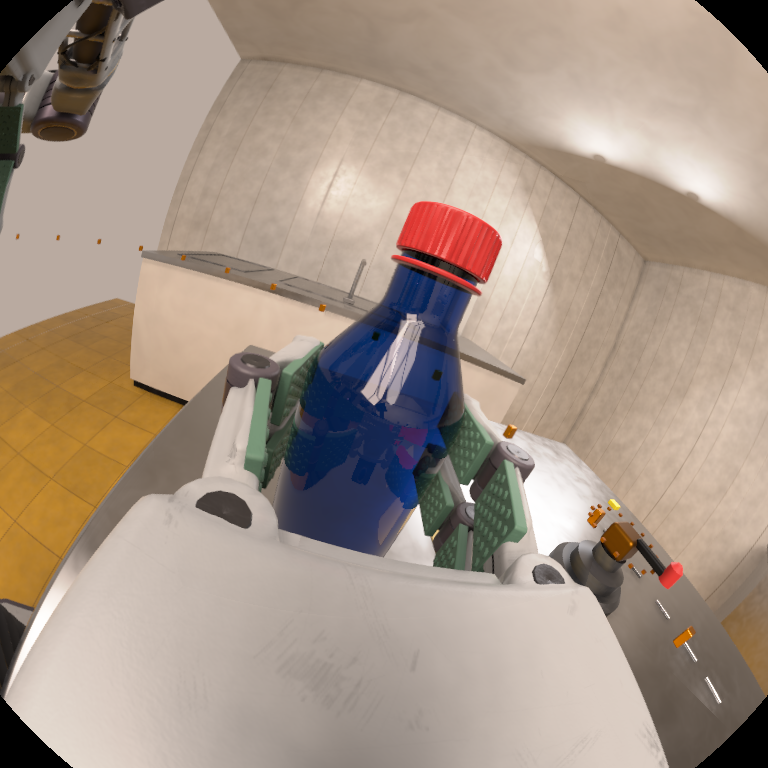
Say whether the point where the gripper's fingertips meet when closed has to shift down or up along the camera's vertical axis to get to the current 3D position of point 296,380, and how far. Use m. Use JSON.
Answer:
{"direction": "up", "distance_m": 0.021}

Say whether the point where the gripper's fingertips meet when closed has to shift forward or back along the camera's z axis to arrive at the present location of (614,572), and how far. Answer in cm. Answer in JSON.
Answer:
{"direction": "forward", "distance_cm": 13.9}

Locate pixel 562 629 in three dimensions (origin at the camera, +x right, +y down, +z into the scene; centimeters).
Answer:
(2.7, 3.7, 2.8)

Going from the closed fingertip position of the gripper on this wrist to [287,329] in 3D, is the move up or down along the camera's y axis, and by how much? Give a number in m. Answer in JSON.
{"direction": "up", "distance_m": 0.312}

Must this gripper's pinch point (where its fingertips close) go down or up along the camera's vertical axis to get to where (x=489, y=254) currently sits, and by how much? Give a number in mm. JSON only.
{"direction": "up", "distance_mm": 62}

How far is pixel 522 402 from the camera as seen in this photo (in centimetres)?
325.2

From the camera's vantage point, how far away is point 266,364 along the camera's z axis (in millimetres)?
82

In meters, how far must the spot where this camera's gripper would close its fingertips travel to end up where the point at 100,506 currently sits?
0.286

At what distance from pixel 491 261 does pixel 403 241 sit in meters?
0.031

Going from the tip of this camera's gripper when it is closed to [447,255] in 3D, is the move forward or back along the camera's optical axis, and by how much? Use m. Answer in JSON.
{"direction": "back", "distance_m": 0.042}

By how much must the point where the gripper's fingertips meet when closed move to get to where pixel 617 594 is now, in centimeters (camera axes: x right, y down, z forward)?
(34.3, 28.5, 13.0)

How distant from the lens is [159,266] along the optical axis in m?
1.270

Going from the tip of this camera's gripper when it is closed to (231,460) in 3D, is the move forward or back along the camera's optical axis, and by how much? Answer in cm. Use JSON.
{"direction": "back", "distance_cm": 7.9}

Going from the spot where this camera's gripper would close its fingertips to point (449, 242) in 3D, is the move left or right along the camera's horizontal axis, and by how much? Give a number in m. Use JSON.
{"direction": "right", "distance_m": 0.026}

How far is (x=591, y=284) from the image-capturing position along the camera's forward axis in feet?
9.096

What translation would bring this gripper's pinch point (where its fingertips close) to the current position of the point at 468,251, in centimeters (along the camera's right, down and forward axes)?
(3.2, -6.1, -4.3)

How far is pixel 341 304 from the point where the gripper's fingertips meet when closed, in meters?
1.579

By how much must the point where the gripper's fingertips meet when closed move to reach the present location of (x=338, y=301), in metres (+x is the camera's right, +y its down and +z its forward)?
(-0.257, -0.496, 1.534)
